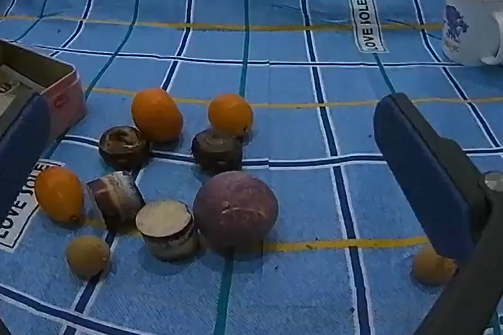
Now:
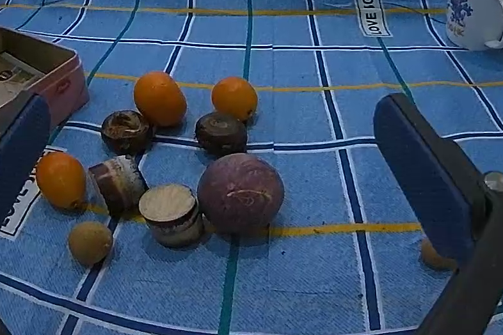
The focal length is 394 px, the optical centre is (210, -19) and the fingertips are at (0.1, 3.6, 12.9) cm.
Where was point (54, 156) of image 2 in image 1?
[52, 171]
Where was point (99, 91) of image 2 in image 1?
[97, 105]
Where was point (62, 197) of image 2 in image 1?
[60, 211]
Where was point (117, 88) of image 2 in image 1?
[115, 103]
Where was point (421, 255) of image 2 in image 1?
[412, 270]
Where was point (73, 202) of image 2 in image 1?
[71, 216]
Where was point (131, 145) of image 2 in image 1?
[128, 160]
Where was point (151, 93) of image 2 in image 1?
[149, 108]
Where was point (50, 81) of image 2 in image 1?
[48, 95]
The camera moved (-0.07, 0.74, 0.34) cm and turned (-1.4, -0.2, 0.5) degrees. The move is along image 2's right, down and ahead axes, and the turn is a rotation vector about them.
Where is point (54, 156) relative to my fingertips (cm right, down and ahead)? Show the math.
Same point in image 1: (52, 171)
Lens distortion: too large to triangulate
Depth ~ 23.2 cm
Right of the camera ~ -10.6 cm
Down from the camera ~ 11.8 cm
Offset = (right, down, depth) - fingertips = (-10.6, 11.8, 23.2) - (0.1, 3.6, 12.9) = (-10.7, 8.2, 10.3) cm
Is that point where the fingertips would close? no
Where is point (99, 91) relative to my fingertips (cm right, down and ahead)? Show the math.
Same point in image 1: (97, 105)
Lens distortion: too large to triangulate
Depth ~ 35.7 cm
Right of the camera ~ -10.6 cm
Down from the camera ~ 10.5 cm
Offset = (right, down, depth) - fingertips = (-10.6, 10.5, 35.7) - (0.1, 3.6, 12.9) = (-10.7, 6.9, 22.8) cm
Is that point where the fingertips would close? no
